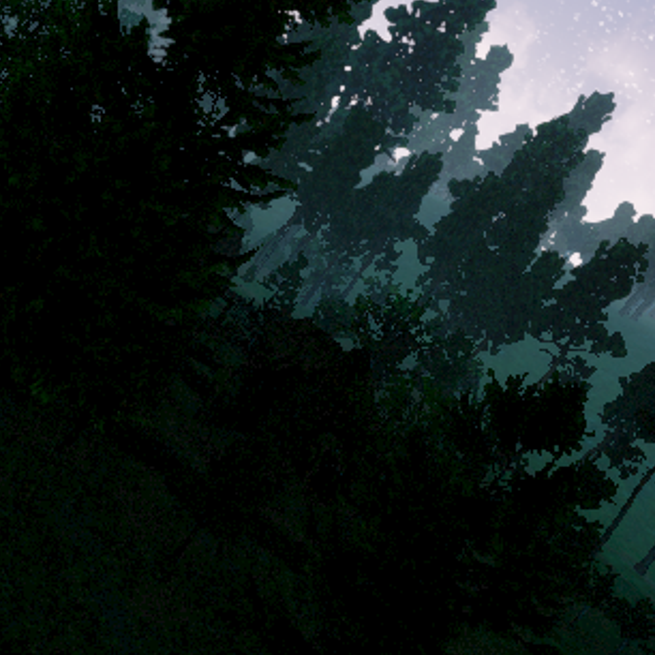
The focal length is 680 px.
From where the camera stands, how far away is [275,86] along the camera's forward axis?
13.1m

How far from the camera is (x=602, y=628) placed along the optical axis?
64.0 m

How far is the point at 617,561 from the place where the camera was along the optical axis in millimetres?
85447

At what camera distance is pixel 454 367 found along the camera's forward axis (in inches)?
3131

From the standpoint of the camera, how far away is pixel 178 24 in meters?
12.4

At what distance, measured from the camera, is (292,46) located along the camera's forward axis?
13342mm

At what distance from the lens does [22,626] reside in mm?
19685

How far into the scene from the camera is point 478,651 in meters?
42.2

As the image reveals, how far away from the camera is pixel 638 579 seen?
85.2 m
